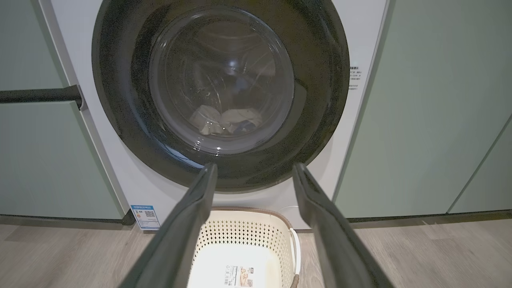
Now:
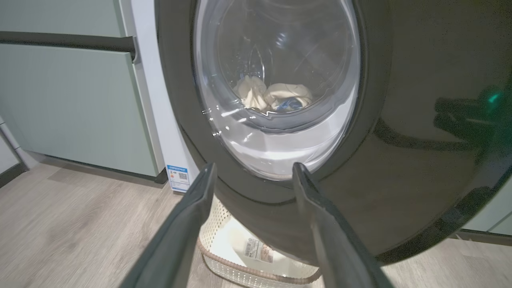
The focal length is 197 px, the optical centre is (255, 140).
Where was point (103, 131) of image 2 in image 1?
[58, 181]
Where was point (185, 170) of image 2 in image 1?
[151, 207]
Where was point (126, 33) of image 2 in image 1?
[69, 83]
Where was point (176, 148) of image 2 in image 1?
[137, 187]
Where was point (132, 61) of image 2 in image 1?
[79, 109]
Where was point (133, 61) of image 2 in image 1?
[79, 108]
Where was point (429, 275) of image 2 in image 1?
[403, 266]
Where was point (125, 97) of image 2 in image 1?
[76, 144]
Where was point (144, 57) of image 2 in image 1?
[88, 102]
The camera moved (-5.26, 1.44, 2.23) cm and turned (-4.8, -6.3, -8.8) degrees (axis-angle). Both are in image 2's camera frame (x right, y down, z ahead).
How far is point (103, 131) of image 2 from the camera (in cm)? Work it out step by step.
Same point in image 1: (58, 181)
Lens distortion: too large to triangulate
Depth by eye ≈ 56.5 cm
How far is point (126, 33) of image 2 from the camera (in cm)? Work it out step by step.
Same point in image 1: (69, 83)
Lens distortion: too large to triangulate
Depth by eye ≈ 39.9 cm
